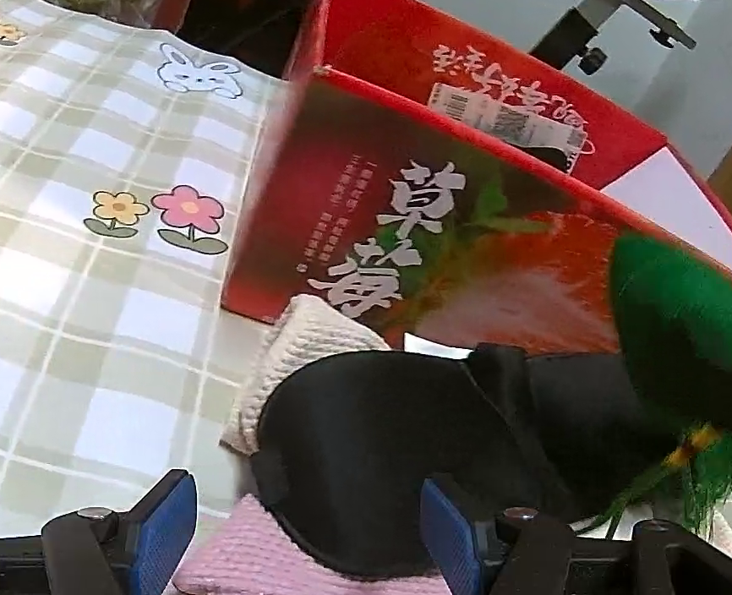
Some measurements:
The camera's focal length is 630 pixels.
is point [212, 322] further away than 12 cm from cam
Yes.

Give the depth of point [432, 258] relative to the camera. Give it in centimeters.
27.7 cm.

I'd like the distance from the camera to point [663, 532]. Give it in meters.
0.091 m from the camera.

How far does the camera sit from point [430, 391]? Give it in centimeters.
Maybe 25.2 cm.

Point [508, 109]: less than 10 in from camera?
No.

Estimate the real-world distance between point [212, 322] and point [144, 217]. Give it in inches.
Straight line: 3.1 in.

